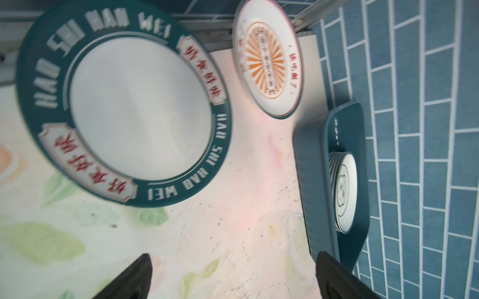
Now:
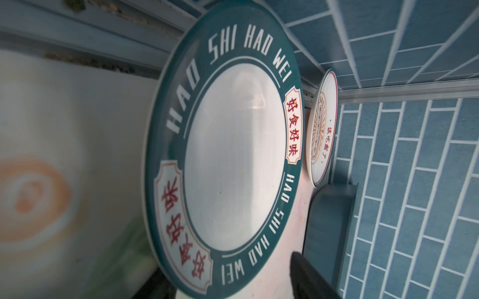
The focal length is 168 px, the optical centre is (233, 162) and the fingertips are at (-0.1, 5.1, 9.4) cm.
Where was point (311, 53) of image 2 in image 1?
out of view
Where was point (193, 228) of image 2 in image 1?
[107, 164]
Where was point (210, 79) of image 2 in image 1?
[73, 65]
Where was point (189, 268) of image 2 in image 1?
[105, 186]
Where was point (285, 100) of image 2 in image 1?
[180, 51]
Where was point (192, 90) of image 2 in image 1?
[56, 78]
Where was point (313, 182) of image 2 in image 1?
[271, 115]
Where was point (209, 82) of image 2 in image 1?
[73, 68]
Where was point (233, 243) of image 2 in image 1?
[162, 175]
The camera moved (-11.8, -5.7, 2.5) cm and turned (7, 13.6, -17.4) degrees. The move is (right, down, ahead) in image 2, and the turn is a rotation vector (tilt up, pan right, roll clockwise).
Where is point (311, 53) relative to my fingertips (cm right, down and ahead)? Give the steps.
In image 1: out of view, so can't triangulate
Estimated depth ≈ 22.1 cm
Right of the camera ≈ 10.3 cm
Down from the camera ≈ -13.5 cm
Offset = (right, down, depth) - fingertips = (10.3, -13.5, 22.1) - (-0.1, 5.1, 9.4) = (10.4, -18.6, 12.7) cm
Would closing now pinch that exact spot? no
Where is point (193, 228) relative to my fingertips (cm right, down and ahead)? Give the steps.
In image 1: (107, 164)
Lens distortion: small
Without the rotation = (107, 164) rotated by (-7, -13.6, 17.4) degrees = (35, 133)
Disparity in x = 35 - 193 = -158 px
Pixels from centre = 35 - 233 = -198 px
Depth = (focal length × move right - pixels from centre × move ahead) / disparity = (168 × (-11.8) - (-198) × 2.5) / (-158) = (-1982.4 - (-495)) / (-158) = -1487.4 / (-158) = 9.4 cm
Right of the camera ≈ -2.2 cm
Down from the camera ≈ 3.4 cm
Offset = (right, down, depth) - fingertips = (-2.2, 3.4, 9.4) - (-0.1, 5.1, 9.4) = (-2.1, -1.7, 0.0) cm
Would closing now pinch that exact spot? maybe
